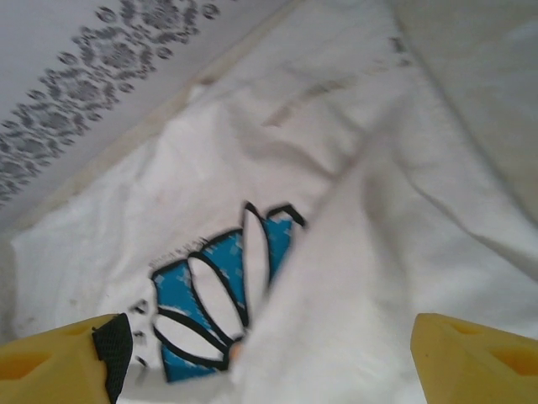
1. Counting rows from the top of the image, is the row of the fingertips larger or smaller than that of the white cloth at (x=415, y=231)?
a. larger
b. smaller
a
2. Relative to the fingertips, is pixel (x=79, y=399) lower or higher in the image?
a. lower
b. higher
a
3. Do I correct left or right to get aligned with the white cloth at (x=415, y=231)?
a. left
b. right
b
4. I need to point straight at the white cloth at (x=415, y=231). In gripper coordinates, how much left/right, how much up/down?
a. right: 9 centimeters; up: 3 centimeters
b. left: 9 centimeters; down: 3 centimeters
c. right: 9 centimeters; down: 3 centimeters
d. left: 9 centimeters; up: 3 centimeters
c
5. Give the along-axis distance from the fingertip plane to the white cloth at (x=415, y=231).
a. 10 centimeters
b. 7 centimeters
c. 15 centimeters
a
